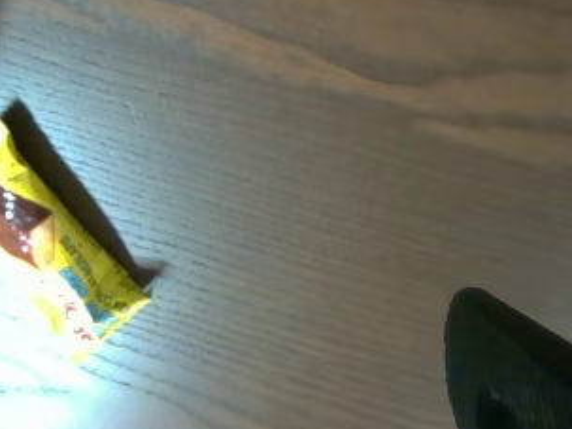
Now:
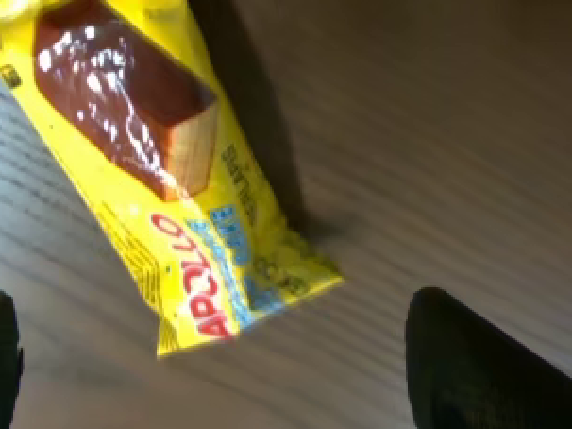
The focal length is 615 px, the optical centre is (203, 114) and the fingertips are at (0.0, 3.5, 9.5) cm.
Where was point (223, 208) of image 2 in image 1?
[66, 268]
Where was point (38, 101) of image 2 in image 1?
out of view
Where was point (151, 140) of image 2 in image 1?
[24, 240]
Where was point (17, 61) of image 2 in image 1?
out of view
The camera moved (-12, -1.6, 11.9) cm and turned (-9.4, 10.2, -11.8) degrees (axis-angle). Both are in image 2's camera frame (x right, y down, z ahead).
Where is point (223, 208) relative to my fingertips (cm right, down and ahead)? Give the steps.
In image 1: (66, 268)
Lens distortion: small
Without the rotation = (66, 268) rotated by (9.4, -10.2, 11.8) degrees = (-70, 127)
Disparity in x = -70 − 223 = -293 px
Pixels from centre = -70 − 203 = -273 px
Depth = (focal length × move right − pixels from centre × move ahead) ÷ disparity = (615 × (-12) − (-273) × 11.9) ÷ (-293) = (-7380 − (-3248.7)) ÷ (-293) = -4131.3 ÷ (-293) = 14.1 cm
Right of the camera = (x − centre x) × depth ÷ focal length = (223 − 203) × 14.1 ÷ 615 = 0.5 cm
Down from the camera = (y − centre y) × depth ÷ focal length = (208 − 114) × 14.1 ÷ 615 = 2.2 cm
From the fingertips = (right, down, depth) − fingertips = (0.5, 2.2, 14.1) − (0.0, 3.5, 9.5) = (0.5, -1.3, 4.6) cm
Is that point where the fingertips would close? no
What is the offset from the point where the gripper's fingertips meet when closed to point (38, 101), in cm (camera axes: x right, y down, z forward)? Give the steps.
In image 1: out of view, so can't triangulate
Estimated depth ≈ 14.1 cm
Right of the camera = (x − centre x) × depth ÷ focal length = (38 − 203) × 14.1 ÷ 615 = -3.8 cm
Down from the camera = (y − centre y) × depth ÷ focal length = (101 − 114) × 14.1 ÷ 615 = -0.3 cm
From the fingertips = (right, down, depth) − fingertips = (-3.8, -0.3, 14.1) − (0.0, 3.5, 9.5) = (-3.8, -3.8, 4.6) cm
Is that point where the fingertips would close? no
